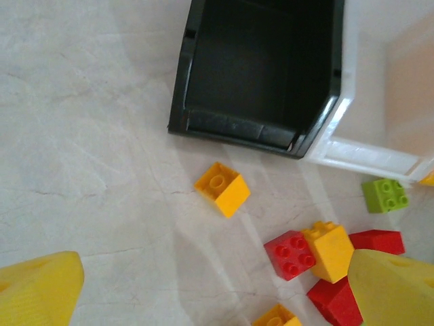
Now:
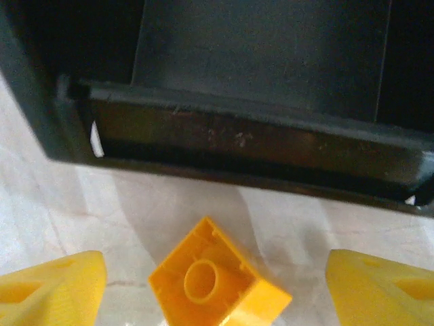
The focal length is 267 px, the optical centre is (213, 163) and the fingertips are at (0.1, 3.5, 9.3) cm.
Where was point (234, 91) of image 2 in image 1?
[233, 108]
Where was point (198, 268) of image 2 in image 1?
[215, 179]
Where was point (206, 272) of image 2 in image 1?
[218, 181]
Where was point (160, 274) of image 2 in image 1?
[199, 183]
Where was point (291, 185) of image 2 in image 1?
[248, 143]
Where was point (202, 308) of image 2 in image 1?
[217, 191]
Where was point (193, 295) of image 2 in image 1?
[213, 186]
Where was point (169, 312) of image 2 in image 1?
[204, 192]
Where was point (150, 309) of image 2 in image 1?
[191, 203]
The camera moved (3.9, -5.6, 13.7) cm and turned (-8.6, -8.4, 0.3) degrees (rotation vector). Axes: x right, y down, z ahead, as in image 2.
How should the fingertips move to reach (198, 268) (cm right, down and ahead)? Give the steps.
Same point in image 1: (215, 179)
Lens distortion: small
Without the rotation = (215, 179) rotated by (8.6, 8.4, -0.3) degrees = (255, 139)
Parallax in y = 139 - 268 = -129 px
Pixels from centre = 139 - 163 = -24 px
Depth = (focal length × move down - pixels from centre × move ahead) / parallax = (267 × (-5.6) - (-24) × 13.7) / (-129) = (-1495.2 - (-328.8)) / (-129) = -1166.4 / (-129) = 9.0 cm
Right of the camera = (x - centre x) × depth / focal length = (198 - 213) × 9.0 / 267 = -0.5 cm
Down from the camera = (y - centre y) × depth / focal length = (268 - 163) × 9.0 / 267 = 3.5 cm
Offset = (right, down, depth) - fingertips = (-0.5, 3.5, 9.0) - (0.1, 3.5, 9.3) = (-0.6, 0.0, -0.3) cm
Between the fingers? yes
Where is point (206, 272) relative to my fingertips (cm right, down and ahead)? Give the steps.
Same point in image 1: (218, 181)
Lens distortion: small
Without the rotation = (218, 181) rotated by (8.6, 8.4, -0.3) degrees = (258, 141)
Parallax in y = 141 - 272 = -131 px
Pixels from centre = 141 - 163 = -22 px
Depth = (focal length × move down - pixels from centre × move ahead) / parallax = (267 × (-5.6) - (-22) × 13.7) / (-131) = (-1495.2 - (-301.4)) / (-131) = -1193.8 / (-131) = 9.1 cm
Right of the camera = (x - centre x) × depth / focal length = (206 - 213) × 9.1 / 267 = -0.2 cm
Down from the camera = (y - centre y) × depth / focal length = (272 - 163) × 9.1 / 267 = 3.7 cm
Offset = (right, down, depth) - fingertips = (-0.2, 3.7, 9.1) - (0.1, 3.5, 9.3) = (-0.3, 0.2, -0.2) cm
Between the fingers? yes
